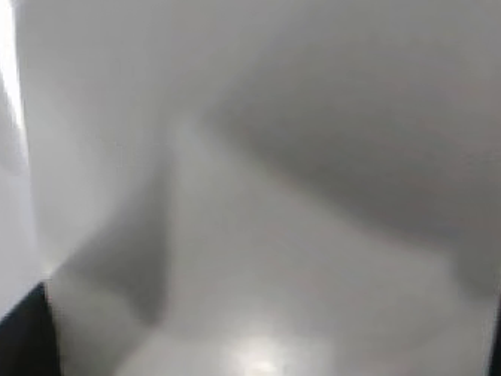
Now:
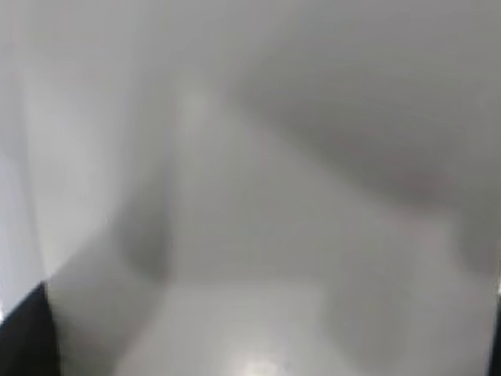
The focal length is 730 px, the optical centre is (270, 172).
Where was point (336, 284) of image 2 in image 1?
out of view
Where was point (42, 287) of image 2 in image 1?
on the gripper
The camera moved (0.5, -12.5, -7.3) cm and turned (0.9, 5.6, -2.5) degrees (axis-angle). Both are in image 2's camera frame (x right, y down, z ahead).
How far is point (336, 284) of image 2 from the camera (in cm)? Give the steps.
In image 1: out of view, so can't triangulate
Depth: about 10.3 cm
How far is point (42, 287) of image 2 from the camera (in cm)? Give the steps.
In image 1: it moves with the camera, so can't triangulate
Depth: about 11.0 cm
